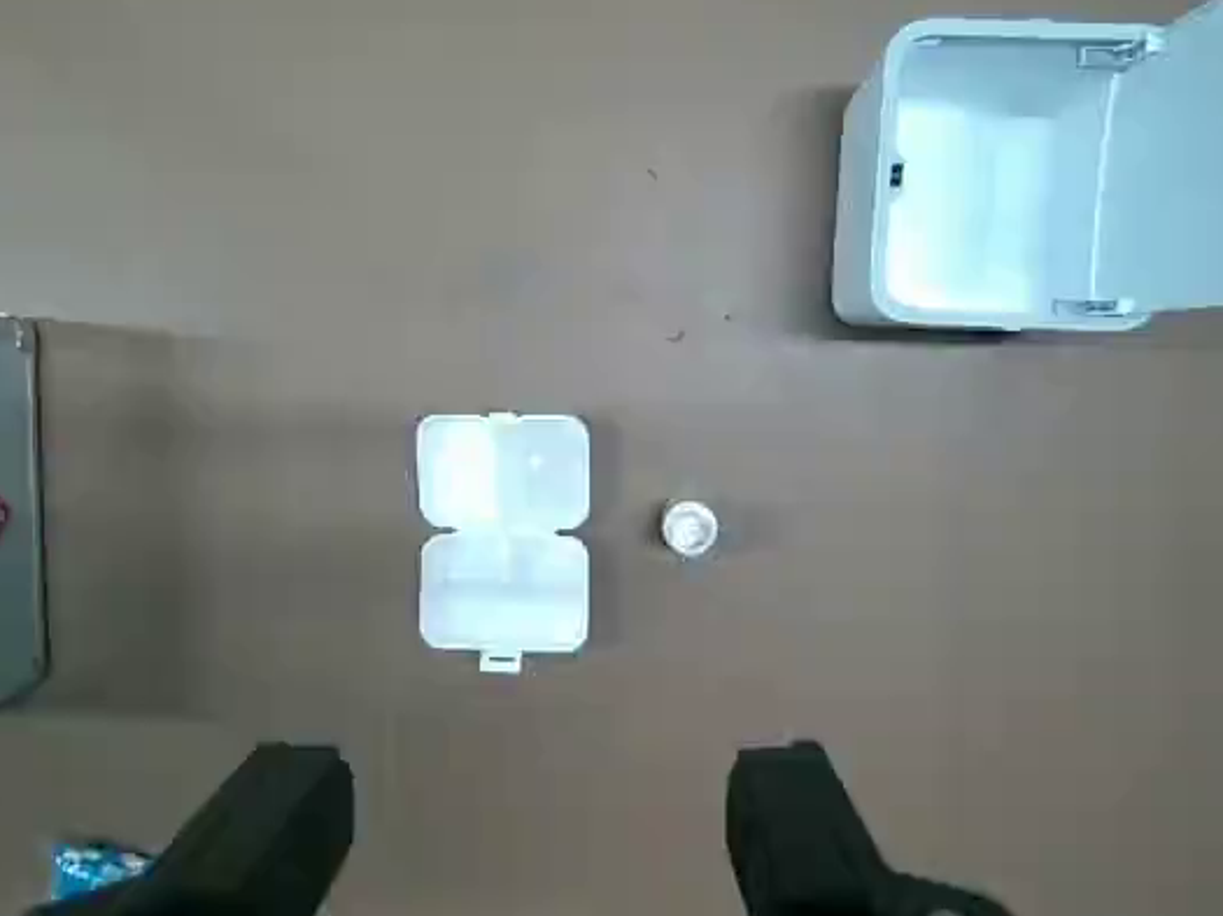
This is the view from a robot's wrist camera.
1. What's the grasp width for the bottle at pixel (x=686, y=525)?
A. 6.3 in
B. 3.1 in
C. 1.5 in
C
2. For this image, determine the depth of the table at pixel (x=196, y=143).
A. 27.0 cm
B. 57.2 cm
B
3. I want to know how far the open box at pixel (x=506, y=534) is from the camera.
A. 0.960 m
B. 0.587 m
B
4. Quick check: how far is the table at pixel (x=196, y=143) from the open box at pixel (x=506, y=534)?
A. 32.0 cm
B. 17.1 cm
A
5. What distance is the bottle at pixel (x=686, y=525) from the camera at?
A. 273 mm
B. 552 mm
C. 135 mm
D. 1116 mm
B
